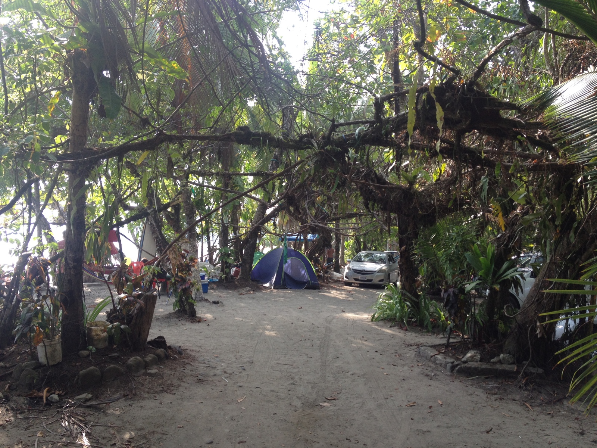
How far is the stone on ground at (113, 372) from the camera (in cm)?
471.9
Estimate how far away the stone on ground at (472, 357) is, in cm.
567.6
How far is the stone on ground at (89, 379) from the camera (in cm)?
452.0
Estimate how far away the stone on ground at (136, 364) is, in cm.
500.4
